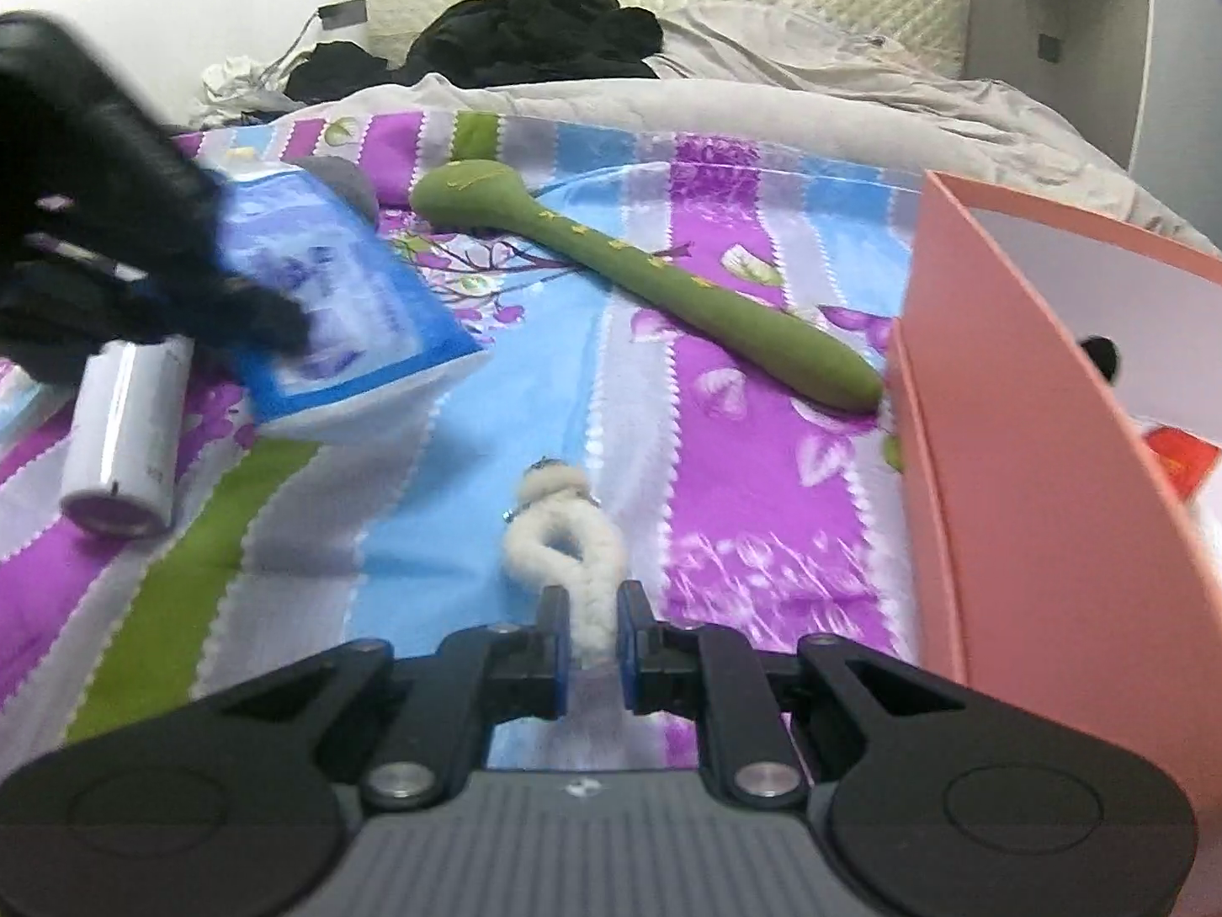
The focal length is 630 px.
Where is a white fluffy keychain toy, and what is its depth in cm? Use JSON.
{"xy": [560, 539], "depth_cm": 17.9}
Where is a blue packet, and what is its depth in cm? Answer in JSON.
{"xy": [382, 338], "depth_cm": 20.3}
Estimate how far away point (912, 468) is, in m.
0.234
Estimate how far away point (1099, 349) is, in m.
0.218
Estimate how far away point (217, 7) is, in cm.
132.3
